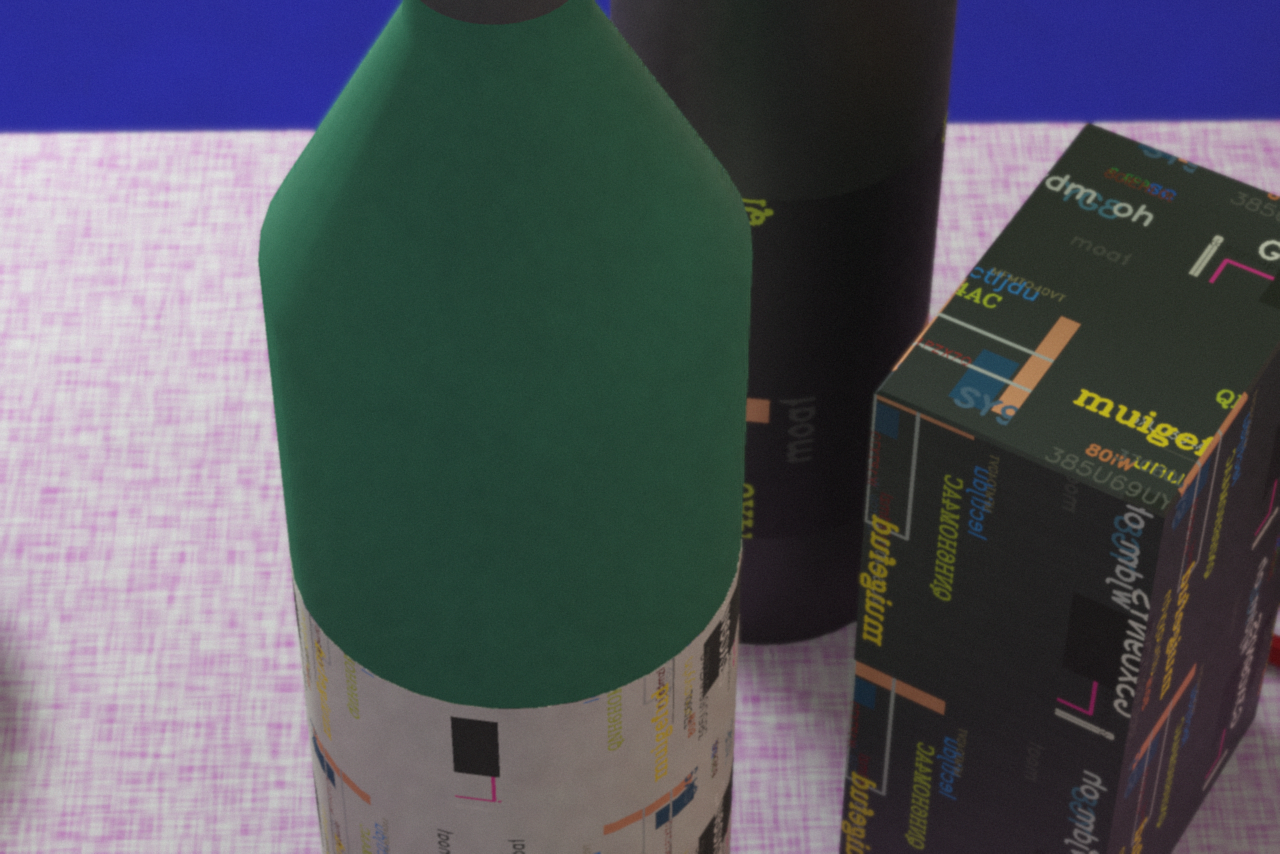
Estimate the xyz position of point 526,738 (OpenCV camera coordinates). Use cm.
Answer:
(-2.1, 5.8, 63.5)

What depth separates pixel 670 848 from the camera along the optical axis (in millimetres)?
681

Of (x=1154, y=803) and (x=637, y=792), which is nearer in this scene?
(x=637, y=792)

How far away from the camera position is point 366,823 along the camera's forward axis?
674mm

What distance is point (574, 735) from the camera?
637mm

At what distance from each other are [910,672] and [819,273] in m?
0.092

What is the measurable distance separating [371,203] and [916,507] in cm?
16.6

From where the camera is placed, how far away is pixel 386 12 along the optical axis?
199.3 centimetres

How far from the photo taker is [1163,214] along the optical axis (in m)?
0.707

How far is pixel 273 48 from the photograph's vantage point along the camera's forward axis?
1.971 meters

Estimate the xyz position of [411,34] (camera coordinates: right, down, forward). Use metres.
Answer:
(-0.038, -0.065, 0.558)

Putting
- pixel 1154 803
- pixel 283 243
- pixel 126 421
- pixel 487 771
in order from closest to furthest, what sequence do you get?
1. pixel 283 243
2. pixel 487 771
3. pixel 1154 803
4. pixel 126 421

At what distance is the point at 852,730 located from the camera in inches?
29.51

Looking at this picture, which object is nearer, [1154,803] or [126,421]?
[1154,803]

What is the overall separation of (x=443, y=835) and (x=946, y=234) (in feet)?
1.100

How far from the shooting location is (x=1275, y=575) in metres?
0.774

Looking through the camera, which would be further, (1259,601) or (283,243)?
(1259,601)

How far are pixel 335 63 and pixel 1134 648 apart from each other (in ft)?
4.384

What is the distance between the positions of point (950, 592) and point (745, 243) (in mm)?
129

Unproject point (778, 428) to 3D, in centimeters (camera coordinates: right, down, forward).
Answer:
(3.2, 0.0, 78.3)

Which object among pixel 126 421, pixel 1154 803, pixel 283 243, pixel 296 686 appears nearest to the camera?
pixel 283 243

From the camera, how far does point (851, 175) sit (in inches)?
28.73

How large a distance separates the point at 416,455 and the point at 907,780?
0.208 m
